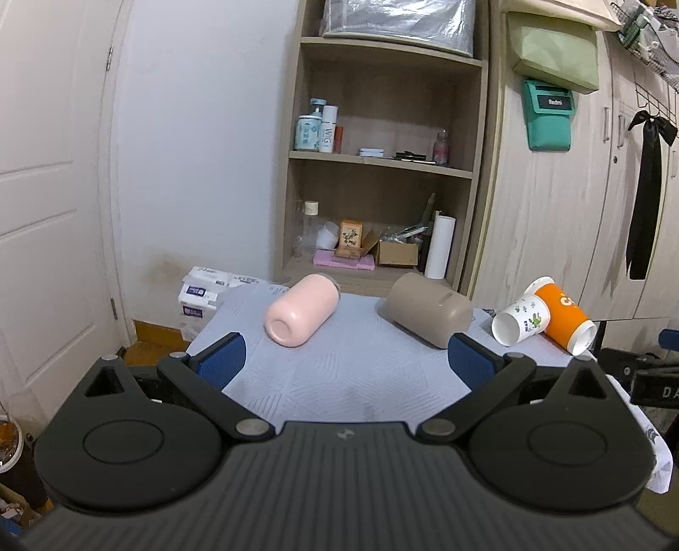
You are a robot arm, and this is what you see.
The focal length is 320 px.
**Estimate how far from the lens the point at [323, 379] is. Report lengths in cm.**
31.6 centimeters.

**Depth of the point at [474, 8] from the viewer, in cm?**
57.2 centimeters.

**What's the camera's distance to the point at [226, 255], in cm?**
118.1 centimeters.

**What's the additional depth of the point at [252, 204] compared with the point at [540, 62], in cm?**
63.0 centimeters.

